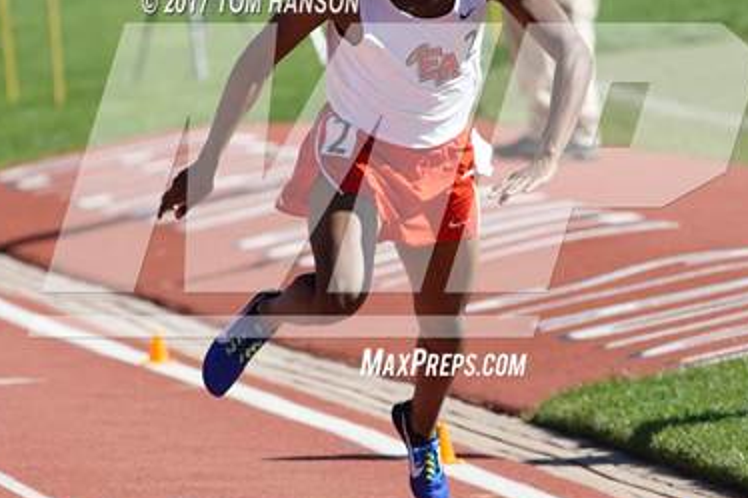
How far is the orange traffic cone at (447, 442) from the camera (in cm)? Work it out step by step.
Endpoints: (440, 423), (450, 465)
Real size ≈ 16.0 cm
Size in the image = √((450 - 440)² + (465 - 423)²) = 43 px
Focal length ≈ 2910 px
Depth = focal length · real size / size in the image = 2910 · 16.0 / 43 = 1082.8 cm
